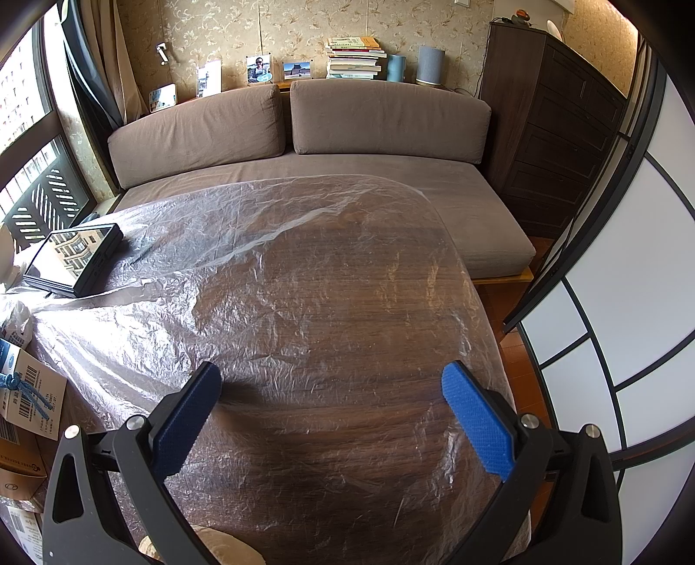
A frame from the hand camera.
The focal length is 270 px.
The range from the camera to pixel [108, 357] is 114 millimeters.
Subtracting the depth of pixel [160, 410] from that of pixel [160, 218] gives 109 millimeters.
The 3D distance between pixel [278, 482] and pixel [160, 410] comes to 54 millimeters.
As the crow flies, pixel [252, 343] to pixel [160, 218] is 147 millimeters.
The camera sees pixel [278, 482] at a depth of 89 millimeters.
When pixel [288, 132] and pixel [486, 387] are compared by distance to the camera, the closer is pixel [486, 387].
